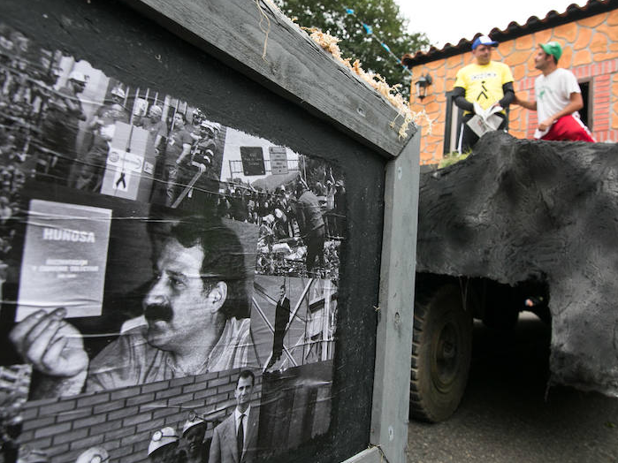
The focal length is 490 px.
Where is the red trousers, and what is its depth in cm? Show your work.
Pixel: (568, 130)
Opposite edges: (548, 130), (589, 131)
Span in the image = sqrt((589 - 548)^2 + (131 - 130)^2) = 41 px
True span: about 38.0 cm
Depth = focal length * true span / span in the image = 490 * 38.0 / 41 = 454.1 cm
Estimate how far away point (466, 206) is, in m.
3.744
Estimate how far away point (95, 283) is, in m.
1.624
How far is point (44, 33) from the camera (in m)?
1.559
